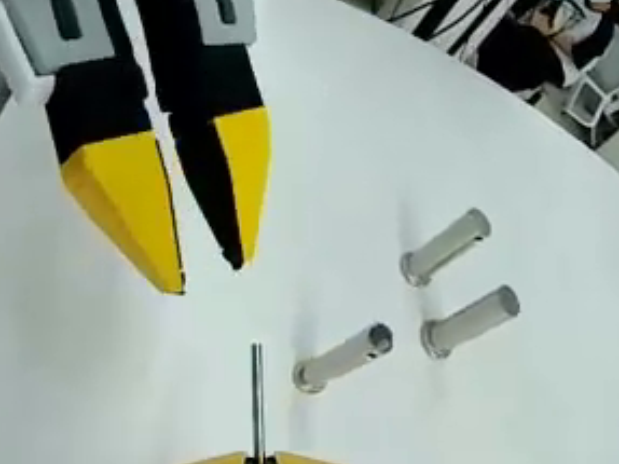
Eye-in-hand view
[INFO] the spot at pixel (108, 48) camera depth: 102 mm
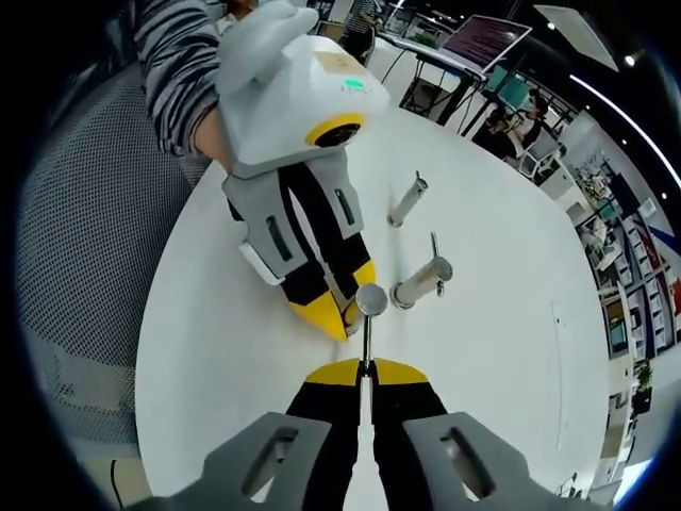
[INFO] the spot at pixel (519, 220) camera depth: 373 mm
